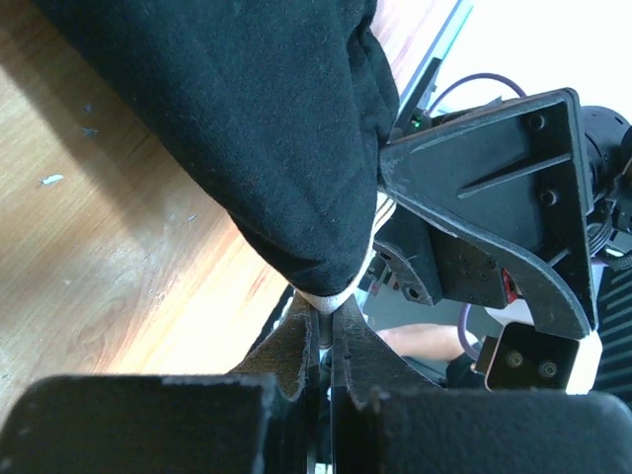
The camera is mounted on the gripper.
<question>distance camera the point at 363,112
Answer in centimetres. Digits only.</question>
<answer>12.5</answer>
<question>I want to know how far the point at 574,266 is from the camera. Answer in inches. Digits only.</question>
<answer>6.6</answer>
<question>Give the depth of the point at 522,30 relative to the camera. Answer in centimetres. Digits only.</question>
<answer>95.0</answer>
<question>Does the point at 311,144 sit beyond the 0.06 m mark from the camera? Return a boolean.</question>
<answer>True</answer>
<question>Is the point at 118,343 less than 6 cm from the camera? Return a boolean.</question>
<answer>False</answer>
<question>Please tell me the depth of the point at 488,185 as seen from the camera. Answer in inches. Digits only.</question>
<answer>5.9</answer>
